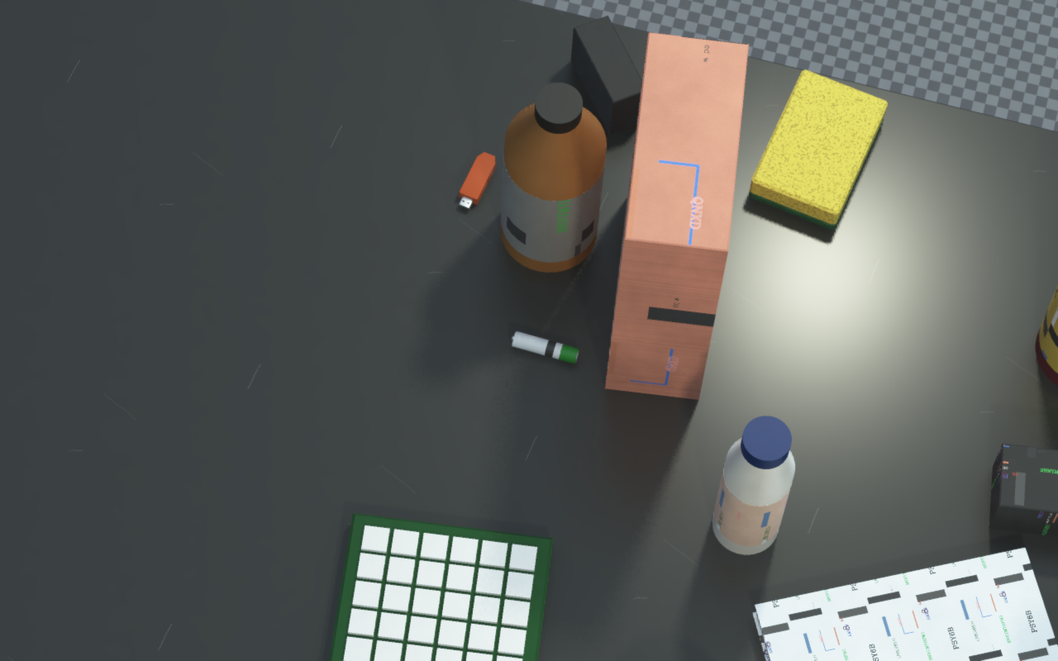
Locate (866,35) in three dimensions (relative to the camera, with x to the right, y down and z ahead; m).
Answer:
(0.337, -0.294, 2.983)

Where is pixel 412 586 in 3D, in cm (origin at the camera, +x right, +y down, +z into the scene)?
(-7.4, 16.2, 189.6)

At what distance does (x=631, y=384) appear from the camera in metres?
1.965

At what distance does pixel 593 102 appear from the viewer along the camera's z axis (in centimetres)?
207.1

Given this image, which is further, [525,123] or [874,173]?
[874,173]

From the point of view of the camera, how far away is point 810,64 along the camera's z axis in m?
2.966

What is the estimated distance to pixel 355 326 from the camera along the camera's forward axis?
199.1 cm

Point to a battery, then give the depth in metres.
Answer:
[545,347], 1.977 metres

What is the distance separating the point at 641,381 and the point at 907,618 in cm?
23.2

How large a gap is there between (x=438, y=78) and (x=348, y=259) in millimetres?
154

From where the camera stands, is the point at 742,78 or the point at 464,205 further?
the point at 464,205

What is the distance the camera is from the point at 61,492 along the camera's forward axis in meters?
1.932

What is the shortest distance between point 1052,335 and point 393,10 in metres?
0.515

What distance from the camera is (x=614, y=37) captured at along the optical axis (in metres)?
2.044

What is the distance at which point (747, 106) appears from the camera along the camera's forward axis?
6.807 feet

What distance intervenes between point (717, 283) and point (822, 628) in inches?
9.38

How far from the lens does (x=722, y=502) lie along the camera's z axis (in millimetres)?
1885
